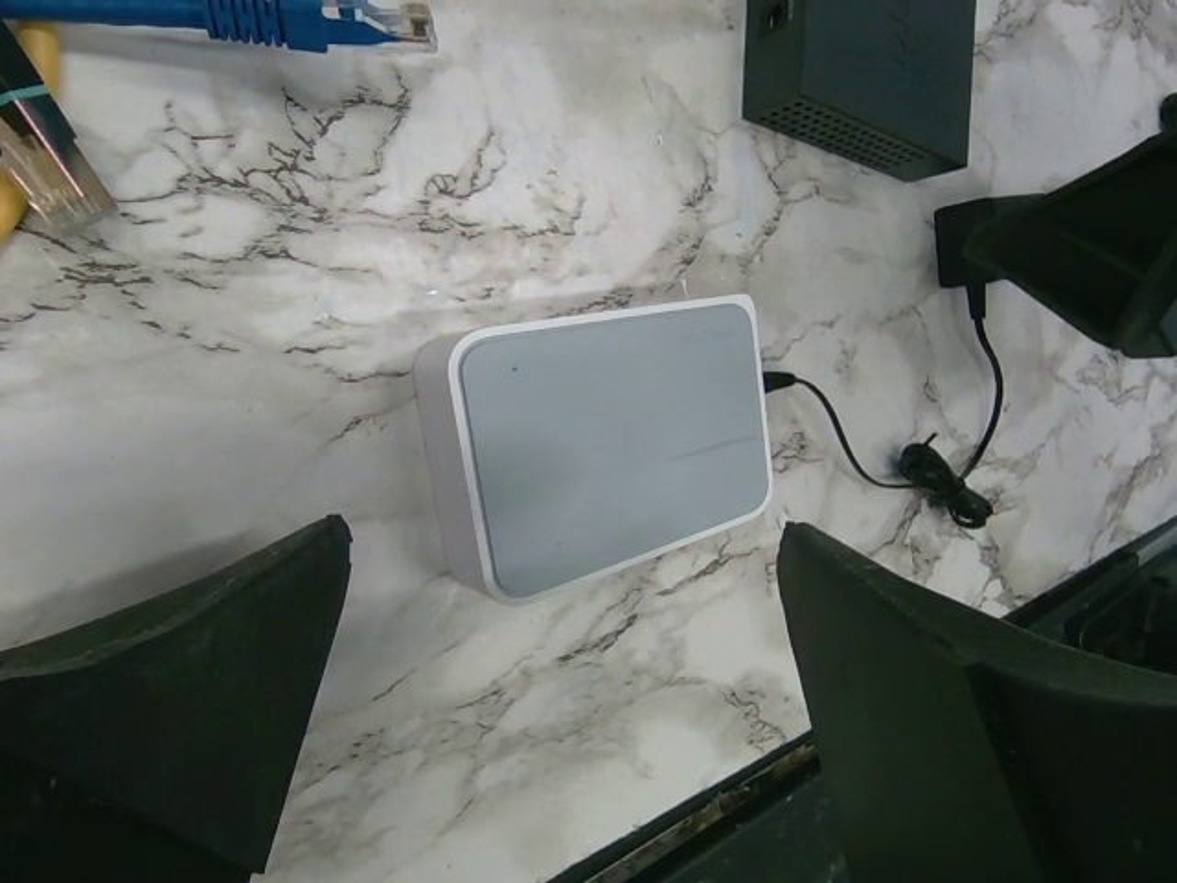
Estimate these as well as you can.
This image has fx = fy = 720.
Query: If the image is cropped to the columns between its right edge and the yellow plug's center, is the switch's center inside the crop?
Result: Yes
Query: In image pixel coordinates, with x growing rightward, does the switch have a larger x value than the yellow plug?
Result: Yes
